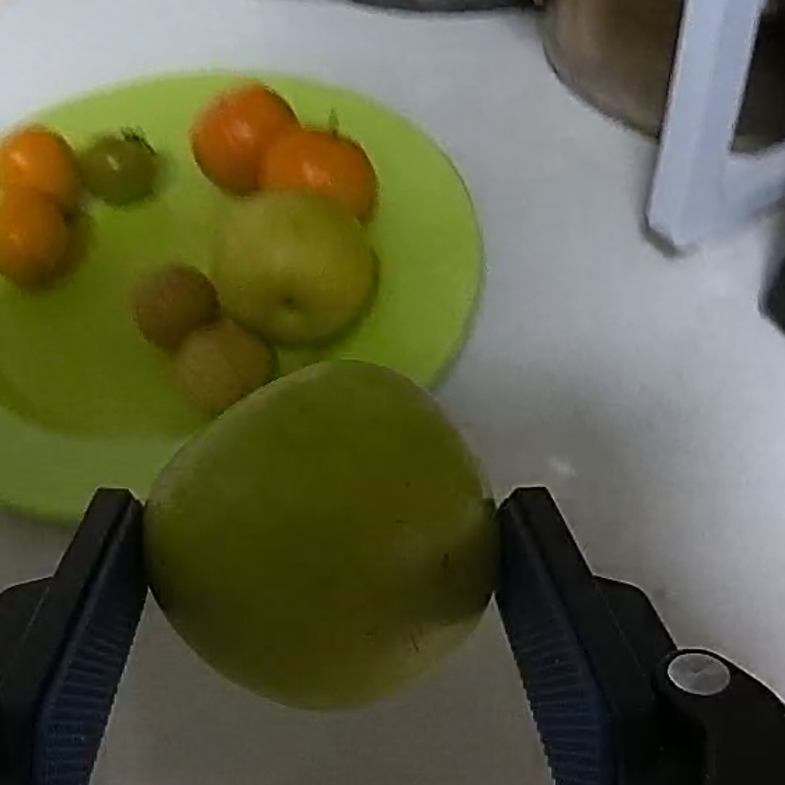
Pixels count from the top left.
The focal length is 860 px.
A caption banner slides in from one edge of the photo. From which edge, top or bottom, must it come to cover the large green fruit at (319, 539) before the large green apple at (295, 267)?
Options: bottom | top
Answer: bottom
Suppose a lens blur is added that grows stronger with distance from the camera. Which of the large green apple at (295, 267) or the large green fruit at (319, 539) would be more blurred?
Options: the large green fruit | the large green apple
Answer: the large green apple
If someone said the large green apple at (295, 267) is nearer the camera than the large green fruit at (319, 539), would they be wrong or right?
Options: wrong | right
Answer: wrong
